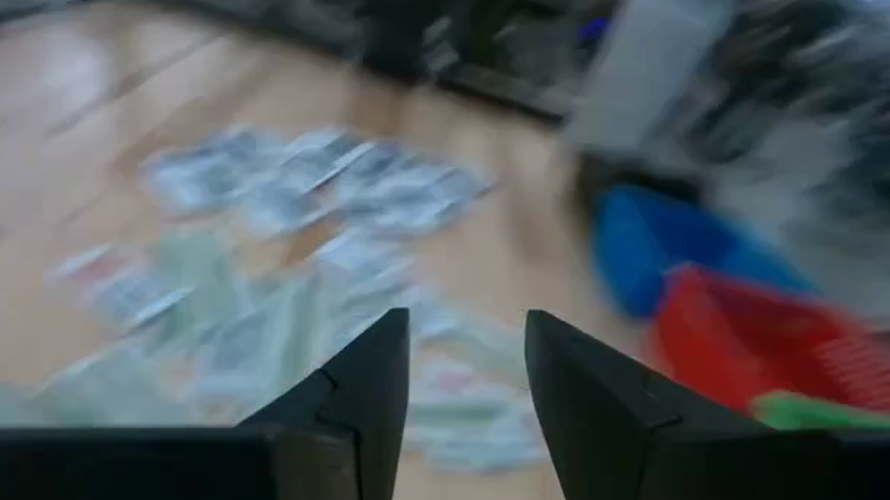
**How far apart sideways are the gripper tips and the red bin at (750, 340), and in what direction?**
Right: 0.24 m

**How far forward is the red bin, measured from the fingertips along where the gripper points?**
0.23 m

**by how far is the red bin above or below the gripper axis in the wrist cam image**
Down: 0.14 m

